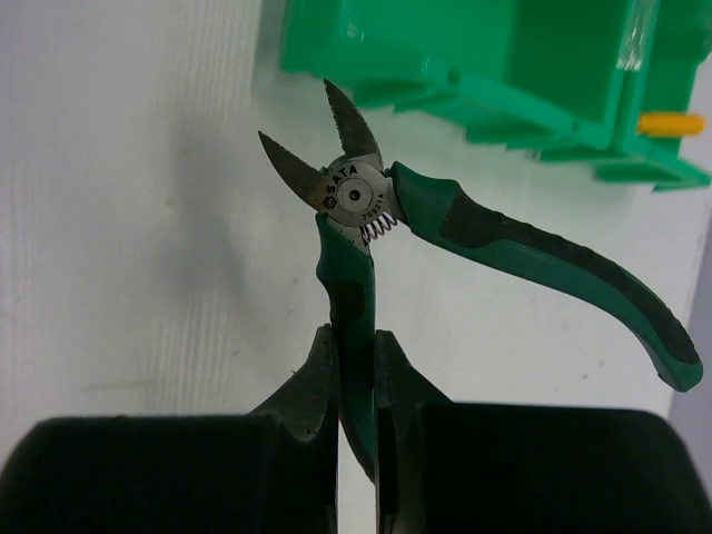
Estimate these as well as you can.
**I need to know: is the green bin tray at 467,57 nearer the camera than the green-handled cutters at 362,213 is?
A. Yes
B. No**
B

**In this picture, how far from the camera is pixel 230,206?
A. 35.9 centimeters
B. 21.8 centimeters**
B

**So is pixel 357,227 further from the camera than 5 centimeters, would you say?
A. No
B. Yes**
B

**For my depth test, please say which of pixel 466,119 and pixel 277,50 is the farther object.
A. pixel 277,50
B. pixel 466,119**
B

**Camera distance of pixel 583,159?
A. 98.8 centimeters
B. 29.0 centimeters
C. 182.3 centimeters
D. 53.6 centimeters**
B

